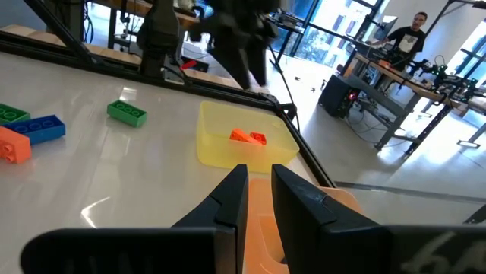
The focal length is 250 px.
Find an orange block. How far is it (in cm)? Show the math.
Pixel: (16, 152)
Endpoints: (15, 132), (15, 163)
Span in pixels = 163 - 132 = 31 px
Actual span ~ 3.8 cm
Depth = focal length * actual span / span in pixels = 250 * 3.8 / 31 = 30.6 cm
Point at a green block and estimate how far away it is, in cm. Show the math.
Pixel: (122, 110)
Endpoints: (108, 105), (145, 121)
Span in pixels = sqrt((145 - 108)**2 + (121 - 105)**2) = 40 px
Actual span ~ 7.0 cm
Depth = focal length * actual span / span in pixels = 250 * 7.0 / 40 = 43.8 cm
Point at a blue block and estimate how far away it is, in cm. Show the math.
Pixel: (44, 129)
Endpoints: (32, 119), (37, 143)
Span in pixels = sqrt((37 - 32)**2 + (143 - 119)**2) = 25 px
Actual span ~ 3.6 cm
Depth = focal length * actual span / span in pixels = 250 * 3.6 / 25 = 36.0 cm
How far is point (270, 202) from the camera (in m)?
0.368
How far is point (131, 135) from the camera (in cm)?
43.5
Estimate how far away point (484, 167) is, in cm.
380.3
